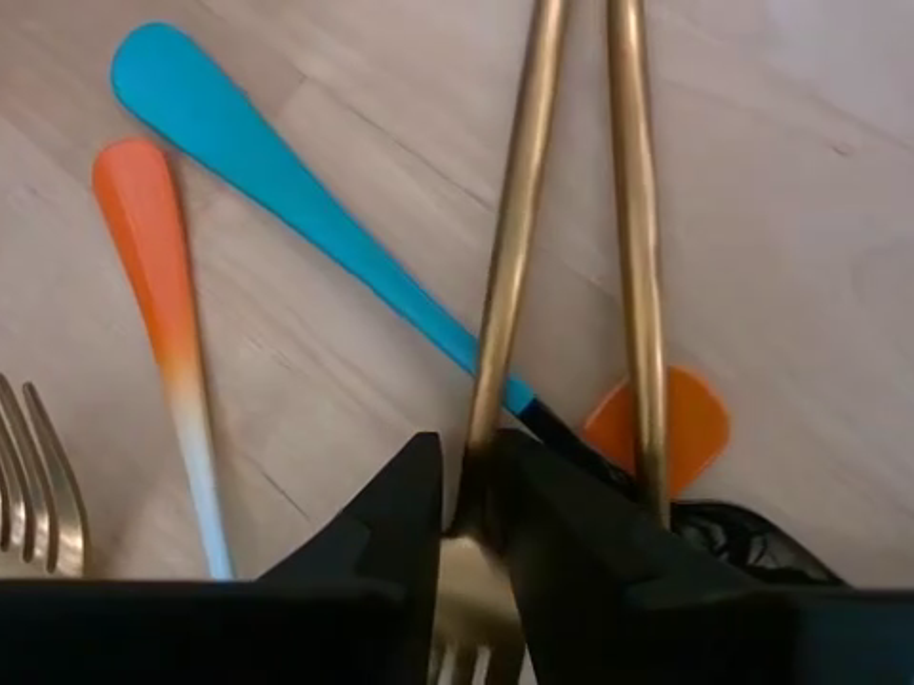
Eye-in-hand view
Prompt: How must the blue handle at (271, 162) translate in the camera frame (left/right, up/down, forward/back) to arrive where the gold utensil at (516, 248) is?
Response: 5 cm right, 2 cm down, 1 cm back

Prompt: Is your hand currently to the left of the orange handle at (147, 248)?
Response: no

